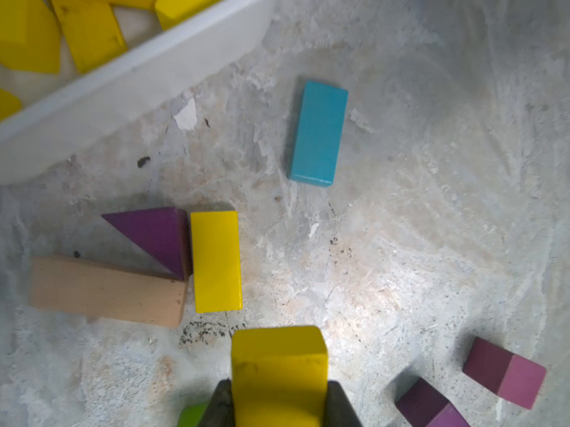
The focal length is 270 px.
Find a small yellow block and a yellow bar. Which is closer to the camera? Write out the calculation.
Small yellow block: at (278, 356), depth ≈ 7.7 cm
Yellow bar: at (213, 226), depth ≈ 16.9 cm
Compare the depths: 7.7 < 16.9
Closer to the camera: small yellow block
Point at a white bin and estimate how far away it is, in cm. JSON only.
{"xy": [110, 96], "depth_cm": 12.4}
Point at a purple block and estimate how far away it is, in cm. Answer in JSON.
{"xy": [423, 406], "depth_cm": 18.8}
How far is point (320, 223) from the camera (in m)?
0.192
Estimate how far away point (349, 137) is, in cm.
19.2
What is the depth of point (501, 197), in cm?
20.7
